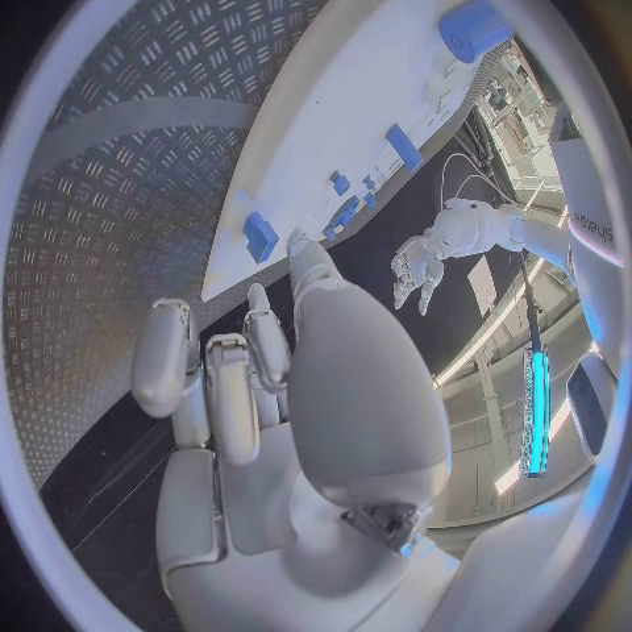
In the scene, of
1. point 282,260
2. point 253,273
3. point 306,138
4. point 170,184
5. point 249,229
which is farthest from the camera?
point 282,260

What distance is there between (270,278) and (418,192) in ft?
2.759

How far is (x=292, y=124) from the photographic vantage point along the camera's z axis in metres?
0.063

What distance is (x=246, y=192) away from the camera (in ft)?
0.306

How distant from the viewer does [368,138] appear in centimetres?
11.3

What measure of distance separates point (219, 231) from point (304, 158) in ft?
0.221

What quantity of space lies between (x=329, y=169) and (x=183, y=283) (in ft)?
0.445

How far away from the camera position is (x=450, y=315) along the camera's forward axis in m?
0.997

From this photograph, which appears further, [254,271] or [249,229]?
[254,271]

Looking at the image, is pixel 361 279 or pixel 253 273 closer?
pixel 253 273

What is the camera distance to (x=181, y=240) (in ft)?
0.283

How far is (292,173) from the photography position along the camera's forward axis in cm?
9.6

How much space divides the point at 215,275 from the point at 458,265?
1.371m

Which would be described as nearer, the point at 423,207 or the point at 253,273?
the point at 253,273

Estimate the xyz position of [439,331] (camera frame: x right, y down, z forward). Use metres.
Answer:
(0.876, 0.084, 1.027)

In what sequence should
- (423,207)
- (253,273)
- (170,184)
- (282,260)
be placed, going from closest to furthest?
(170,184) → (253,273) → (282,260) → (423,207)

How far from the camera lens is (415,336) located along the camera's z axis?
1055mm

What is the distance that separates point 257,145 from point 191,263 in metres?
0.083

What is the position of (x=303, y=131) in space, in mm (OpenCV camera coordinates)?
(-4, -74, 70)

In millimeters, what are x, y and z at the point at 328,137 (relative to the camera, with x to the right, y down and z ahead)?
(10, -85, 85)

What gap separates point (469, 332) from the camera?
0.987 metres

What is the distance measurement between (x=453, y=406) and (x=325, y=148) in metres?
3.238

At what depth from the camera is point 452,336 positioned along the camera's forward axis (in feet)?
3.329
